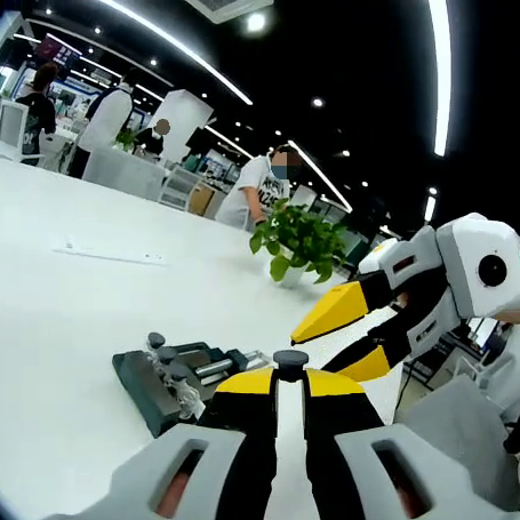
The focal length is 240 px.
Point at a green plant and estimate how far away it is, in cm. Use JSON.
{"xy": [313, 240], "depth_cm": 78.2}
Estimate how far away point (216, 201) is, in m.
4.625
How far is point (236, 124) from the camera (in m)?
5.429
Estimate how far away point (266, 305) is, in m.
0.612
